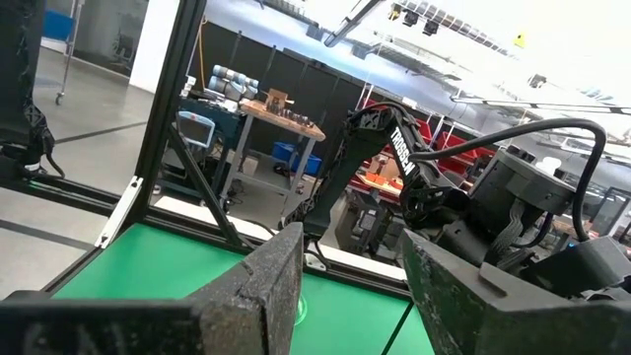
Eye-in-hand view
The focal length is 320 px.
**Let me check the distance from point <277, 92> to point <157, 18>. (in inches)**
Just about 126.0 in.

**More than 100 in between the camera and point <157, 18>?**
Yes

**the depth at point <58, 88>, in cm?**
I'd estimate 383.7 cm.

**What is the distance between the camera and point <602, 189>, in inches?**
That's 190.2 in.

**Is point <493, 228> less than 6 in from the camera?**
No

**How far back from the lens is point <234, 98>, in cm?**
I'd estimate 253.0 cm.

